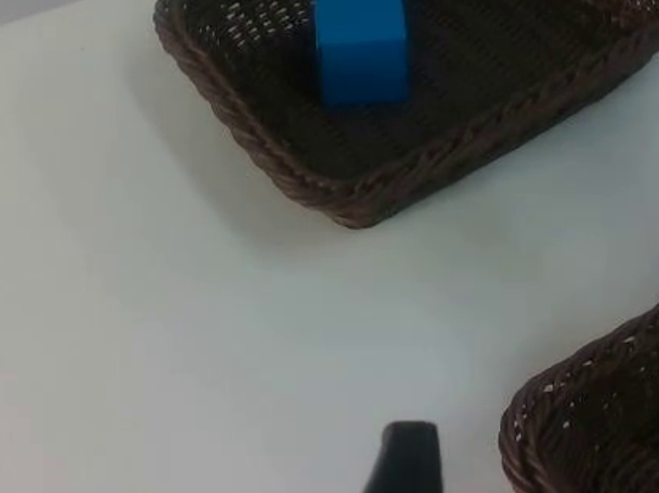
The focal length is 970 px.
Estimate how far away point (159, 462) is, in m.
0.47
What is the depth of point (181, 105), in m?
0.60
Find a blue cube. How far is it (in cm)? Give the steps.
Pixel: (362, 42)
Edges: (315, 45), (409, 39)
Size in pixels = sqrt((409 - 315)^2 + (45 - 39)^2) = 94 px
Physical size: about 5.1 cm
Distance = focal length * physical size / size in pixels = 970 * 5.1 / 94 = 52.6 cm
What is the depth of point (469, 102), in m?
0.57
